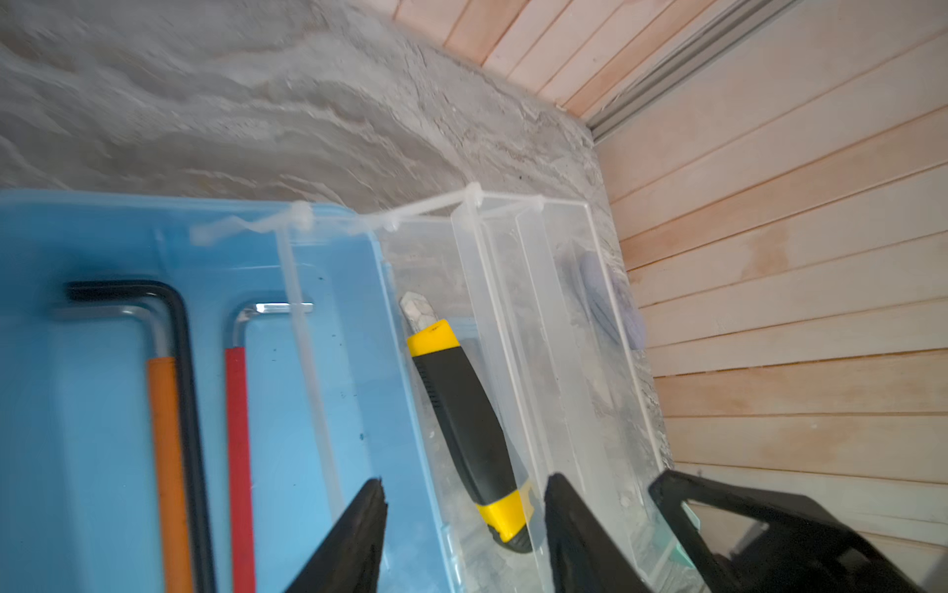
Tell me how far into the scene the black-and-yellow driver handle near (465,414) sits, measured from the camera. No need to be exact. 193mm.
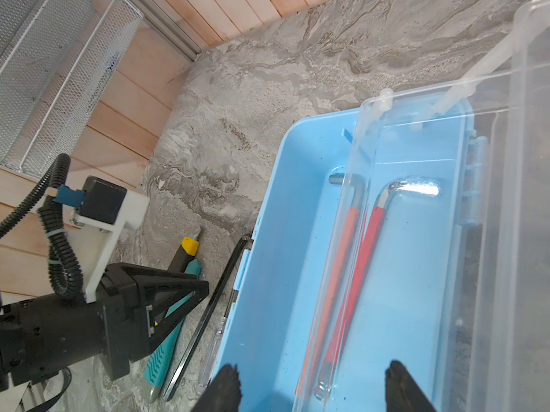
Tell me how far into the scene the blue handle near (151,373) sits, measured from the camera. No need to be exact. 354mm.
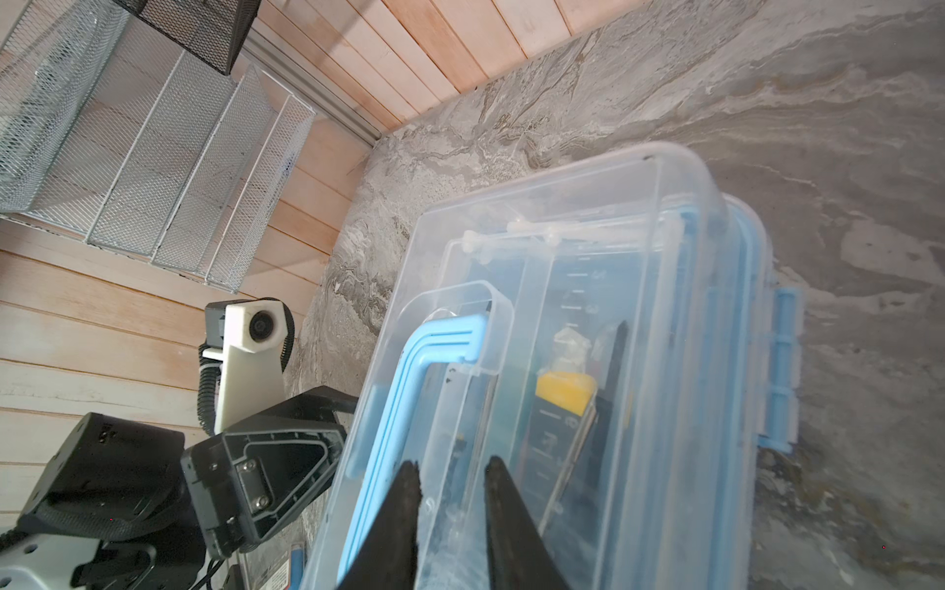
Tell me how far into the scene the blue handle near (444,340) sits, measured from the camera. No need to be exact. 138mm.
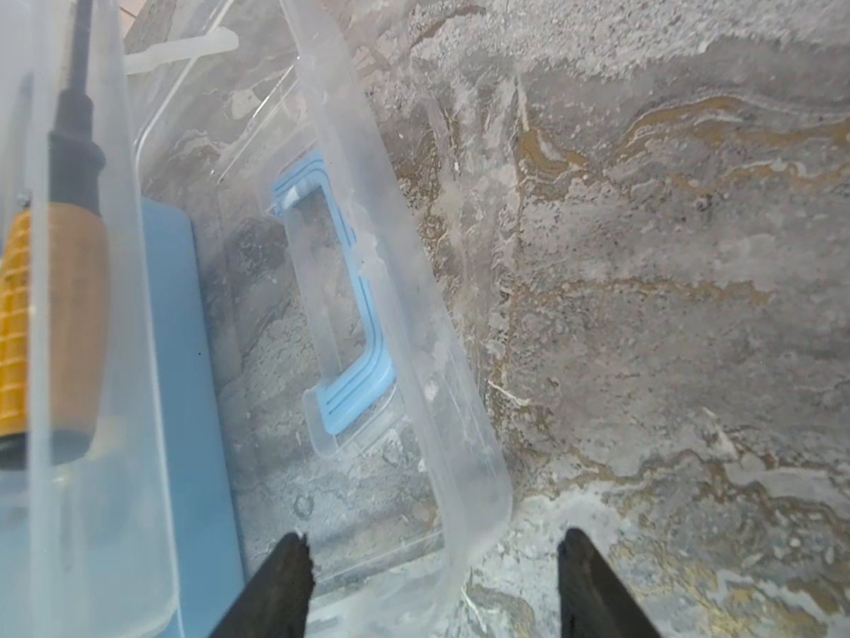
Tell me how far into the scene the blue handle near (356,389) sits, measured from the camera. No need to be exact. 208mm.
